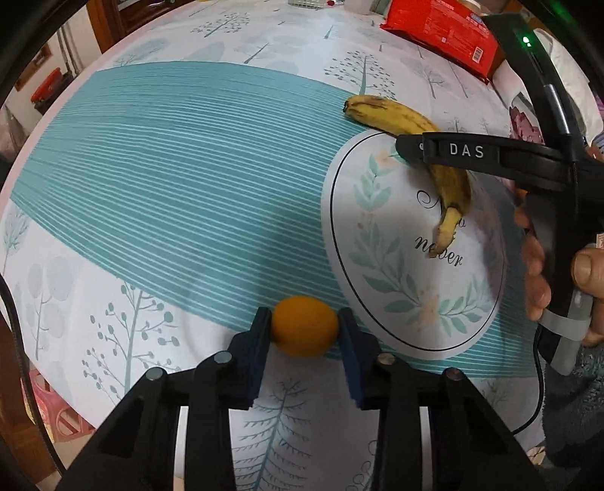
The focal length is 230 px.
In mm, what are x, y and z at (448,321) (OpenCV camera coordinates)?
(113, 50, 146)

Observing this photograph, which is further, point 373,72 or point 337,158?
point 373,72

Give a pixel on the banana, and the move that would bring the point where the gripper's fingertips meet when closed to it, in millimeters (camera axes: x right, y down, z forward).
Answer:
[381, 113], offset (65, -150, 23)

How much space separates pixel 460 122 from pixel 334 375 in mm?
324

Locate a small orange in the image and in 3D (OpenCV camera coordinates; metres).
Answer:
(304, 326), at (0.002, 0.033, 0.106)

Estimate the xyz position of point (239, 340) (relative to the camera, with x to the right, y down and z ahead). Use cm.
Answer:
(-2.6, 3.6, 9.3)

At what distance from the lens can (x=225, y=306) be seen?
12.7cm

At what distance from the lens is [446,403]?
5.4cm

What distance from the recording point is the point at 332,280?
0.140 metres

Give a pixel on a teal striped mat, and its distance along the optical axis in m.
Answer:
(188,169), 0.142 m

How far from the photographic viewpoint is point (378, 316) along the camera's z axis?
0.456 feet

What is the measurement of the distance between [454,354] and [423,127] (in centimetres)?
18.4

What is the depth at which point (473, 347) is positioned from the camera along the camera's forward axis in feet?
0.476

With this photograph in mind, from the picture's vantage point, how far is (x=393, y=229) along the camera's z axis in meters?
0.155

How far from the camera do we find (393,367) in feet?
0.236

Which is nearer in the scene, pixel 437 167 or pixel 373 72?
pixel 437 167

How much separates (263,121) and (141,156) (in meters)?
0.102

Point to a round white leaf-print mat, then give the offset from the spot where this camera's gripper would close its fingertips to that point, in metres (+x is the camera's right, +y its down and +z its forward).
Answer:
(396, 264), offset (0.066, -0.029, 0.019)

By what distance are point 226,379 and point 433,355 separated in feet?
0.472

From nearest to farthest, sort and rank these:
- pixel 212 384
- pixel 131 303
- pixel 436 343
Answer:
pixel 212 384 < pixel 131 303 < pixel 436 343

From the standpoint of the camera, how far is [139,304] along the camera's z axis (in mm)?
117
